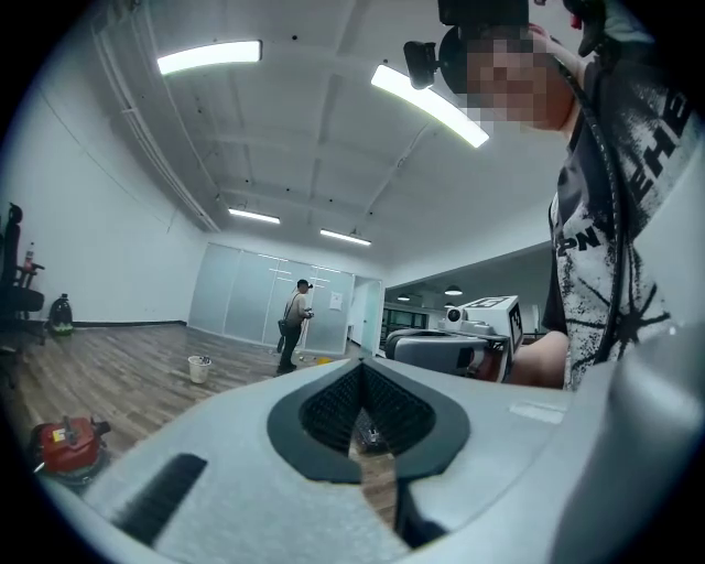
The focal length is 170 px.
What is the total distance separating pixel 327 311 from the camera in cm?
454.7

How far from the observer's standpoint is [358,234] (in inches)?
193.57

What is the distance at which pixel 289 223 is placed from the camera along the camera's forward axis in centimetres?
456.5

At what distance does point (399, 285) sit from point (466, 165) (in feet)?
11.000

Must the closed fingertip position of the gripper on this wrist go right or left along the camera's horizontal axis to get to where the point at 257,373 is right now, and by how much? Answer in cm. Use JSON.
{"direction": "left", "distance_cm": 157.4}

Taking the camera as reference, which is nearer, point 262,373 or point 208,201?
point 262,373

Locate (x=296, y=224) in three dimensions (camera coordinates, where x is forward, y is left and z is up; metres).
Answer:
(4.638, 1.769, 1.669)

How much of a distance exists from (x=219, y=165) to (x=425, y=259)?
5.330 metres

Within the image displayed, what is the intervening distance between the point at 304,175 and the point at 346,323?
3.900 m

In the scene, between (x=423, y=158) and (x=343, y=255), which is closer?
(x=423, y=158)

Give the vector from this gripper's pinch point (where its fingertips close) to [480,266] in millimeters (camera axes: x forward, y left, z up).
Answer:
(2451, -2203, 309)

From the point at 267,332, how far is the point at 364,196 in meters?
4.137

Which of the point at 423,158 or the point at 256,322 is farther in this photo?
the point at 256,322

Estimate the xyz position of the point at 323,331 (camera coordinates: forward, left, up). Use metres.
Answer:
(4.415, 0.914, -1.397)

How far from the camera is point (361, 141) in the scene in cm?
232.7

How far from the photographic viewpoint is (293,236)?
4560 mm

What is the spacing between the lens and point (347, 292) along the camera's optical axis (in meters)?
4.838

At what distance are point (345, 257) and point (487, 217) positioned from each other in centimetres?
371.1

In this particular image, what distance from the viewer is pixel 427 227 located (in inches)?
150.88

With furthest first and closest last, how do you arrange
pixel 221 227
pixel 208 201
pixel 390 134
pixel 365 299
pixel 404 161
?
pixel 365 299 > pixel 221 227 > pixel 208 201 > pixel 404 161 > pixel 390 134

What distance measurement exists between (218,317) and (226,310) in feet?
1.002

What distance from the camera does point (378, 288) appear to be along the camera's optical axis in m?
5.254

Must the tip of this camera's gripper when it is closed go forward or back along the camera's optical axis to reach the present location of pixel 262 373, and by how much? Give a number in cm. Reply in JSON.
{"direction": "forward", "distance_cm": 214.5}

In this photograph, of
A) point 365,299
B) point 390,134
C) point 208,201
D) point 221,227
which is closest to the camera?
point 390,134

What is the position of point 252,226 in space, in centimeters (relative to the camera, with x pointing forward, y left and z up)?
(419.6, 297.1, 154.9)

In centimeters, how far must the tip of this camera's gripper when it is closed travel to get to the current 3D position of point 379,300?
511.7

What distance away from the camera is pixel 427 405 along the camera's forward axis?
0.053m
